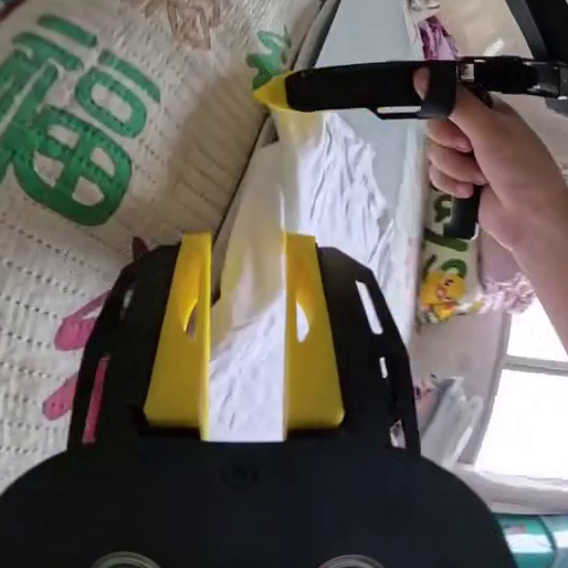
Operator: How far into the scene is the point at (328, 260), counting from the camera? Roughly is fine.
Robot: 4 in
Operator: Given the point at (274, 154) and the point at (486, 142), return the one closer to the camera.
Robot: The point at (486, 142)
Operator: Is it the case that the point at (256, 398) lies farther from the camera than the point at (293, 130)? True or false?
Robot: True
Operator: Q: distance between the point at (179, 370) and the point at (274, 154)? Roughly is fine.
Robot: 7 in
Operator: From where the camera stands, is the point at (179, 370) or the point at (305, 11) closer?
Robot: The point at (179, 370)
Operator: Estimate the distance that separates the point at (486, 142) and the point at (256, 398). Roughly is fine.
Robot: 9 in
